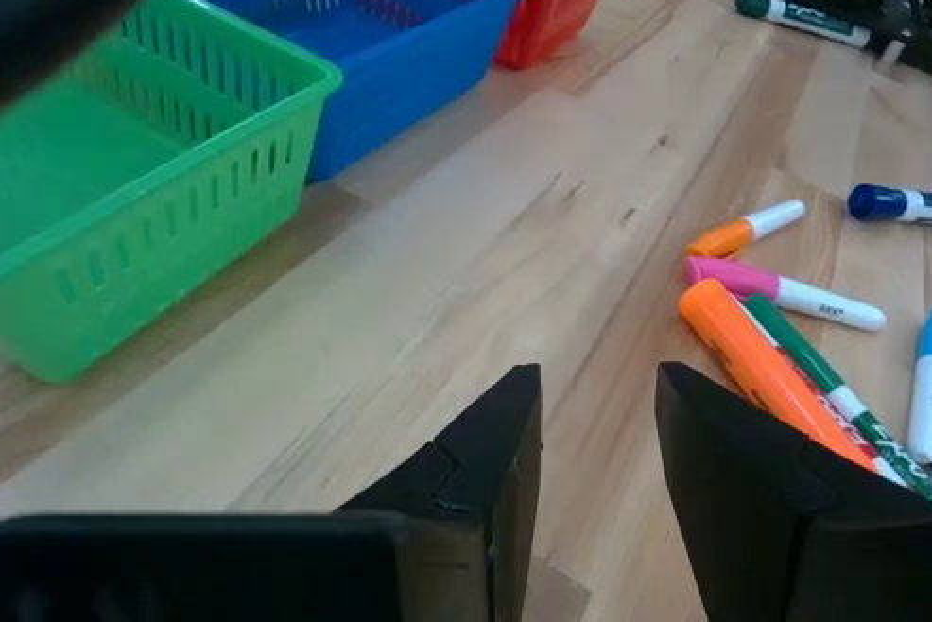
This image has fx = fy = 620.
Relative position in the image: is the pink marker @ (747, 280) right or left of the blue basket @ (396, 6)?
Right.
where is the pink marker @ (747, 280) relative to the green basket @ (121, 165) in camera left/right, up/down, forward/back terms? (Unit: cm)
Right: 22.6 cm, then down: 3.9 cm, then forward: 3.3 cm.
Would carrying the blue basket @ (396, 6) to the orange marker @ (764, 375) move it farther from the camera or closer to the camera?
Closer.
Left or right: which lateral move takes the gripper toward the orange marker @ (764, 375)?
Right.
Down or up in the picture: which way must the orange marker @ (764, 375) go to end up at the green basket @ (121, 165)?
Up.
To get to the orange marker @ (764, 375), what vertical direction in the photo does the blue basket @ (396, 6) need to move in?
Down.
